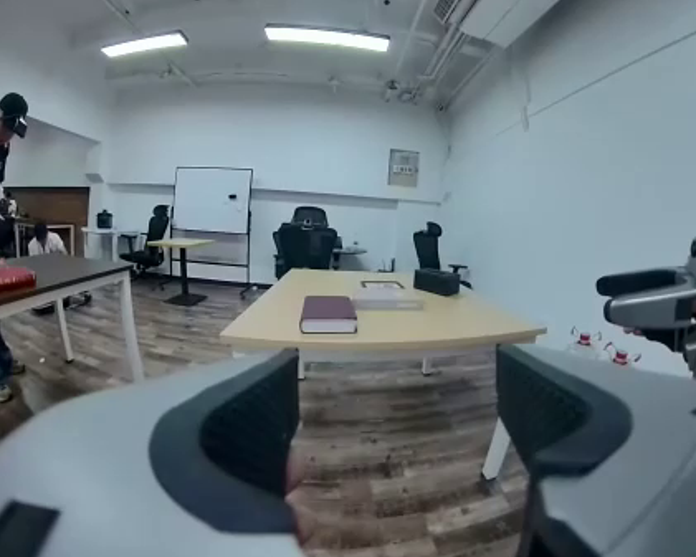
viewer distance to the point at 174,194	3.19 m.
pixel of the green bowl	Not visible.
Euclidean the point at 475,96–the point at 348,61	1.74 m.
